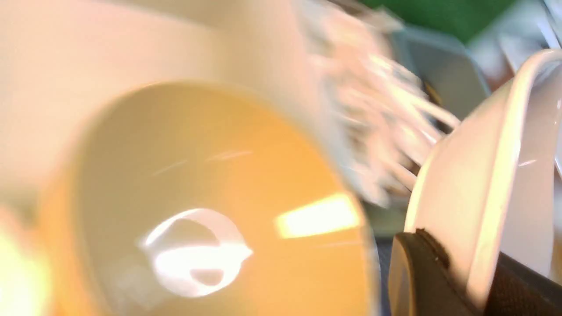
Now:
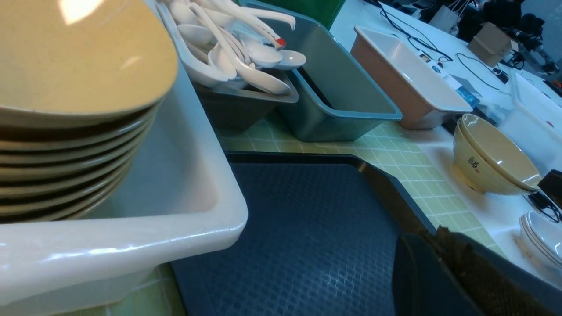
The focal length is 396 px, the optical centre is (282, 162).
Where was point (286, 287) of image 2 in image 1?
out of view
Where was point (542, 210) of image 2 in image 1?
out of view
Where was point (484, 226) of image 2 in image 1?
out of view
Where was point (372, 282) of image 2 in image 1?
out of view
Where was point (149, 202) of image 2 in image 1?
out of view
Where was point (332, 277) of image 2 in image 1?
out of view
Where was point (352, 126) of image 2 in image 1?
hidden
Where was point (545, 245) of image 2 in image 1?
out of view
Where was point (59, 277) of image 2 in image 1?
out of view
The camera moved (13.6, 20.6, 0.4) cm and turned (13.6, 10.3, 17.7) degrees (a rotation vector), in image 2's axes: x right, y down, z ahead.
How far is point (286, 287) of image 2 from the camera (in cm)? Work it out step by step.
Match in image 1: out of view, so can't triangulate
Depth by eye: about 42.9 cm
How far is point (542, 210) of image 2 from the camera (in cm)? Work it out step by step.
Match in image 1: out of view, so can't triangulate
Depth by eye: about 102.2 cm
